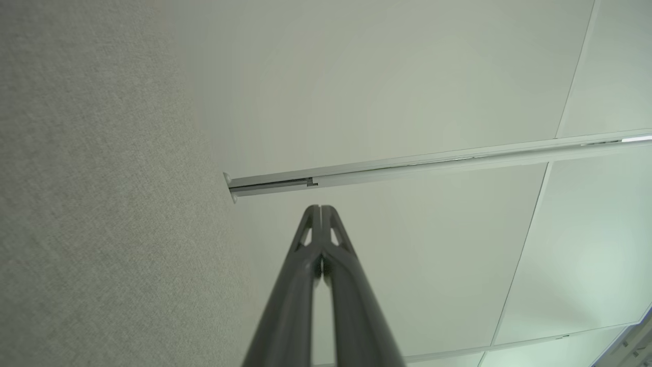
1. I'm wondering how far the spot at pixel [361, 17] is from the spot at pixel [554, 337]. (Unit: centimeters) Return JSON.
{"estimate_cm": 161.2}
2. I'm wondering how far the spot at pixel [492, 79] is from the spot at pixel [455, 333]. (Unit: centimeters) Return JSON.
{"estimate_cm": 111.0}
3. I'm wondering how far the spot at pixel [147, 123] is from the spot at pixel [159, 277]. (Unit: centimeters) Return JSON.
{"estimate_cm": 14.1}
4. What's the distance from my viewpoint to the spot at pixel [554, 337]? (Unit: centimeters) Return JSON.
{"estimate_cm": 115.2}
